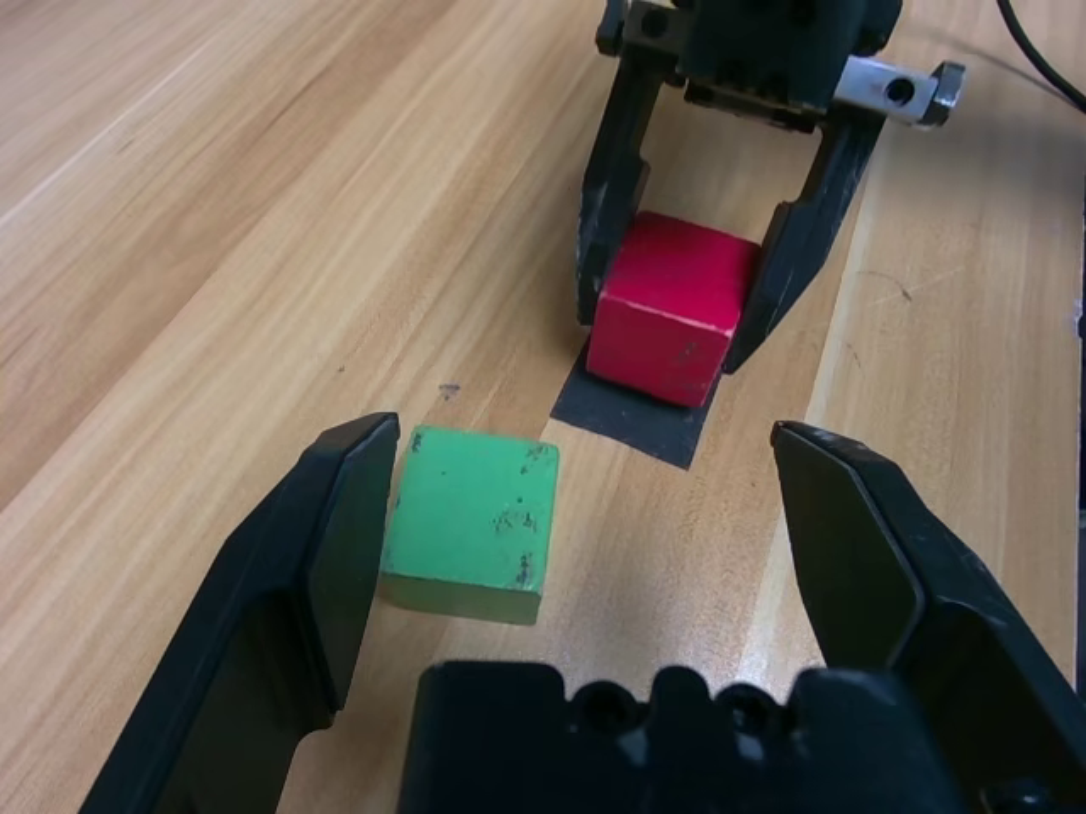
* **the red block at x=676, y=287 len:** 0.05 m
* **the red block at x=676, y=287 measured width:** 0.04 m
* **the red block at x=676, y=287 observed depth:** 0.19 m
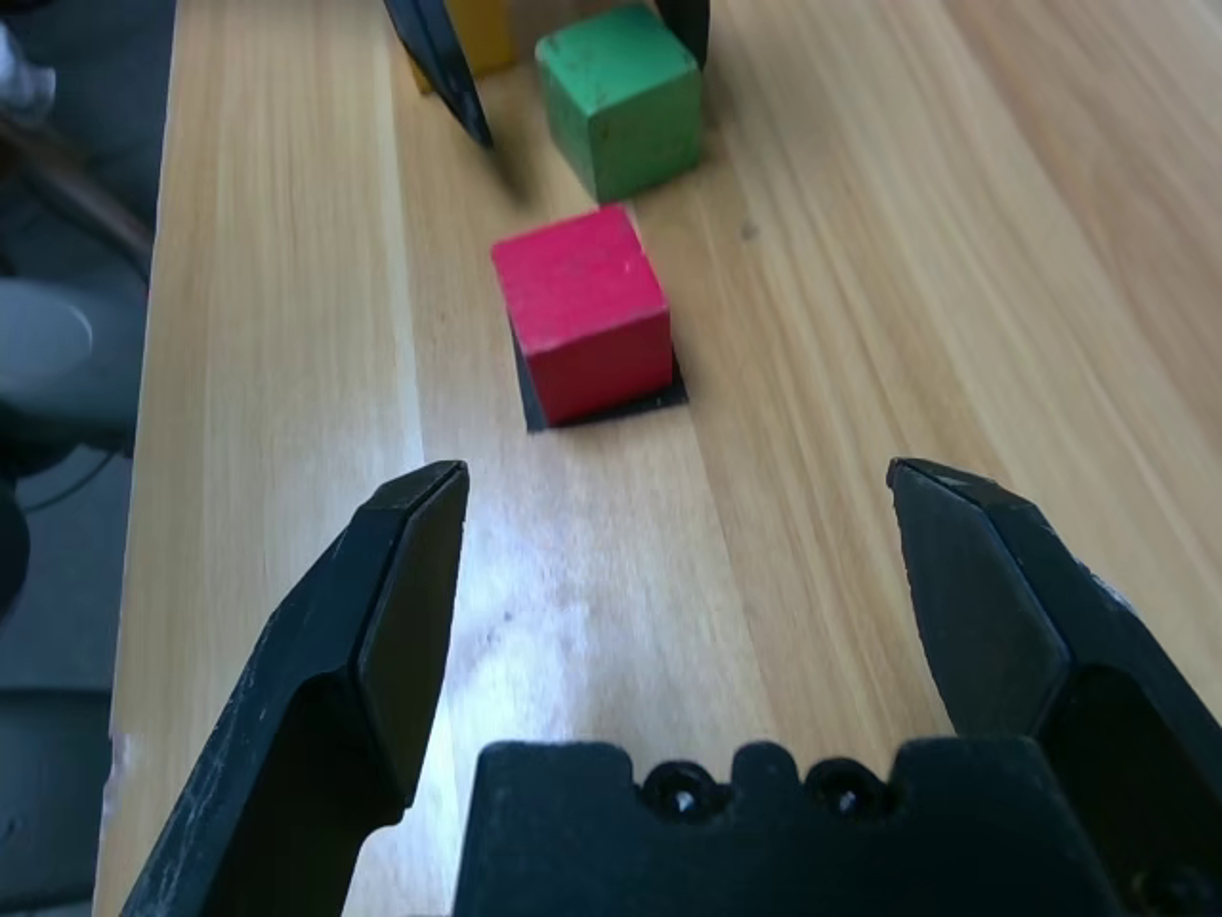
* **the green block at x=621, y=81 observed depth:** 0.23 m
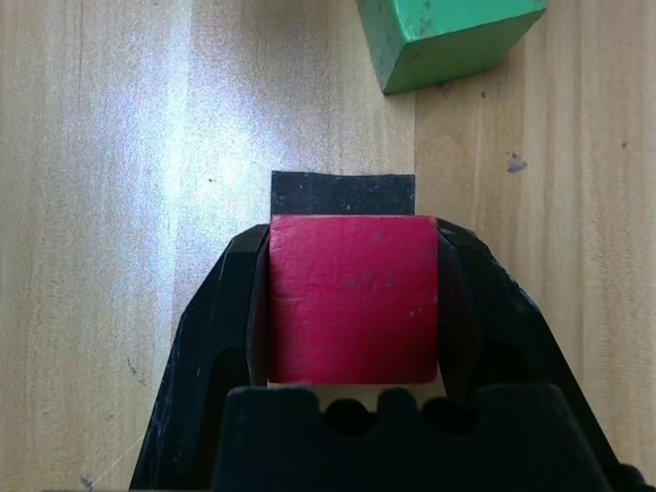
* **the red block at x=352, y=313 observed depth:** 0.11 m
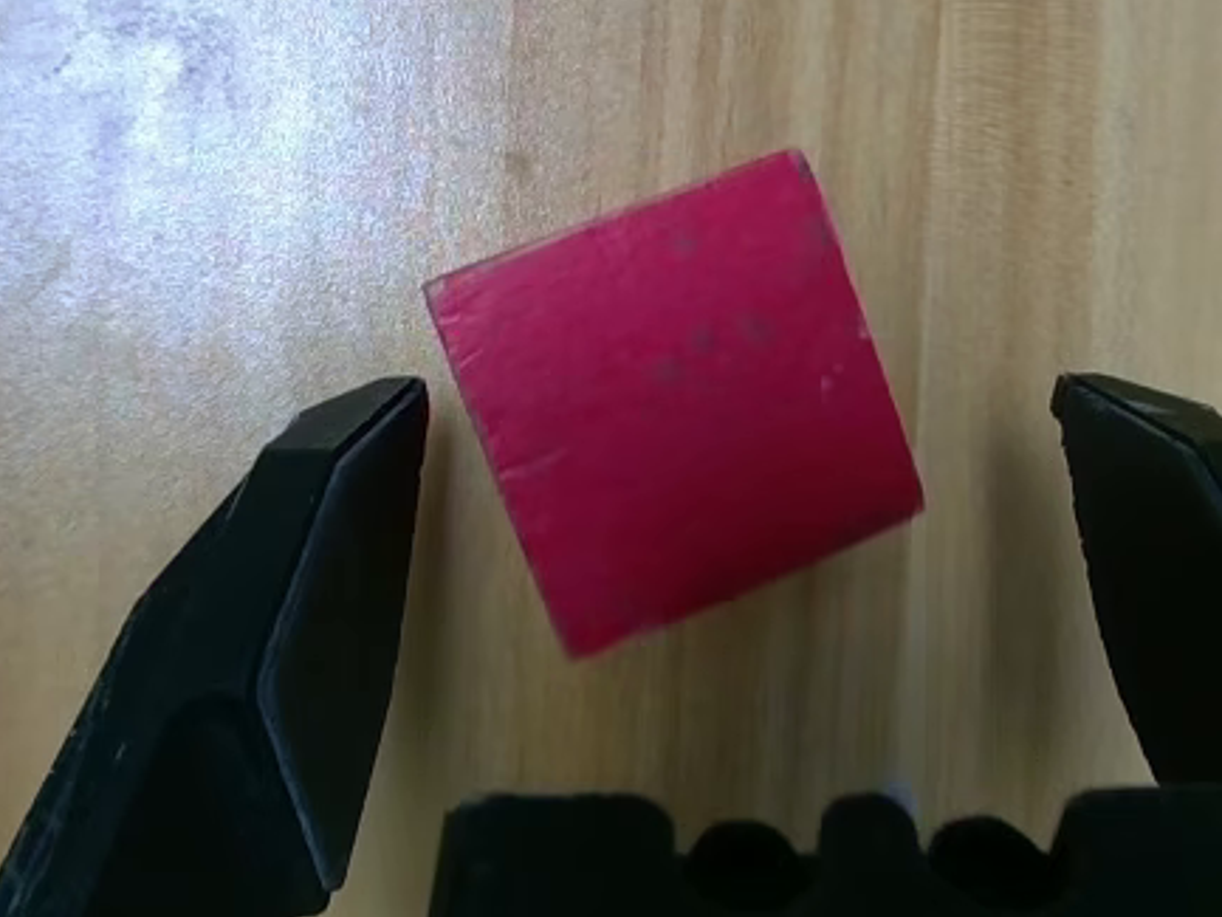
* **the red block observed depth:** 0.10 m
